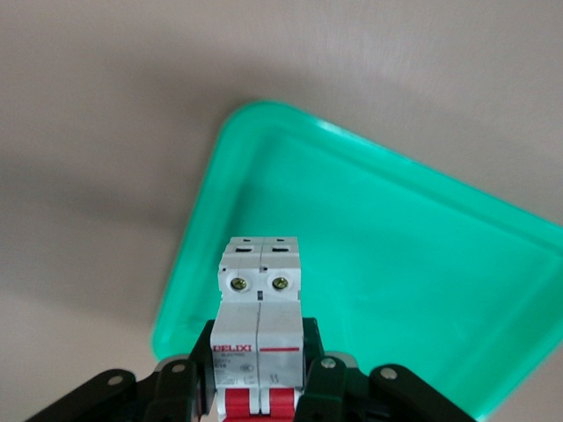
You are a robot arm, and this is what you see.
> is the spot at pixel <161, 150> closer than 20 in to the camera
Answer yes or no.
yes
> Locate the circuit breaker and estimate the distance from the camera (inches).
<261, 302>, 6 in
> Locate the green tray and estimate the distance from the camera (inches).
<396, 255>, 12 in
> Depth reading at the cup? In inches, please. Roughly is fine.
I can't find the cup in this picture.
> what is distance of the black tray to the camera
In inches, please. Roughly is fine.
The camera can't see the black tray from here.
